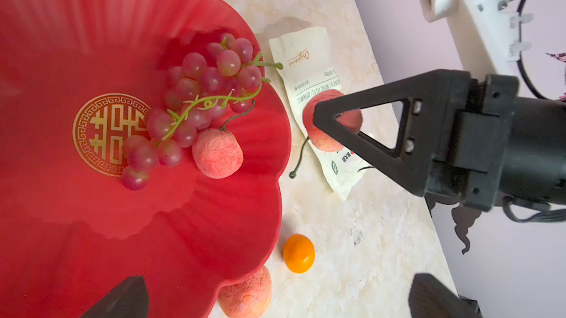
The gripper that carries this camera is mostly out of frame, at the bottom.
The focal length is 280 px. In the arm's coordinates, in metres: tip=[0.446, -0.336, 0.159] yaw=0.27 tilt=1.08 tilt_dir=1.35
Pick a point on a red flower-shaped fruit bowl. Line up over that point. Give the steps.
Red flower-shaped fruit bowl: pixel (35, 23)
Going straight down, the gripper lands at: (136, 284)
Offset right in the picture ≈ -0.094 m
Offset up in the picture ≈ 0.139 m
Picture right, in the arm's axes = (cos(yaw), sin(yaw)) = (cos(0.27), sin(0.27)) = (0.964, 0.267)
Picture up, in the arm's axes = (-sin(yaw), cos(yaw)) = (-0.267, 0.964)
Move = offset right · picture right + offset up · picture up = -0.094 · (0.964, 0.267) + 0.139 · (-0.267, 0.964) = (-0.128, 0.109) m
Target = tip + move = (0.446, -0.336) + (-0.128, 0.109) = (0.318, -0.227) m
Distance to move = √((-0.128)² + 0.109²) = 0.168 m
Already lined up (within 0.02 m)? 0.168 ≥ 0.02, so no
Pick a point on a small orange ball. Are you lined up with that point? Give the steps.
Small orange ball: pixel (298, 250)
Going straight down, the gripper lands at: (136, 284)
Offset right in the picture ≈ 0.135 m
Offset up in the picture ≈ 0.024 m
Picture right, in the arm's axes = (cos(yaw), sin(yaw)) = (cos(0.27), sin(0.27)) = (0.964, 0.267)
Picture up, in the arm's axes = (-sin(yaw), cos(yaw)) = (-0.267, 0.964)
Move = offset right · picture right + offset up · picture up = 0.135 · (0.964, 0.267) + 0.024 · (-0.267, 0.964) = (0.124, 0.059) m
Target = tip + move = (0.446, -0.336) + (0.124, 0.059) = (0.570, -0.277) m
Distance to move = √(0.124² + 0.059²) = 0.137 m
Lined up (within 0.02 m)? 0.137 ≥ 0.02, so no
